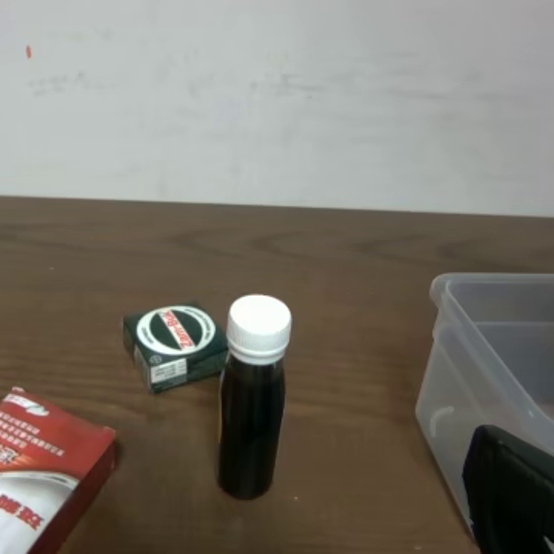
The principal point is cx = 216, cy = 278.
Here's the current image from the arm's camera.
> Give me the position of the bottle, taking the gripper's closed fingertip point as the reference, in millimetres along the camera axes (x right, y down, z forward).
21, -14, 134
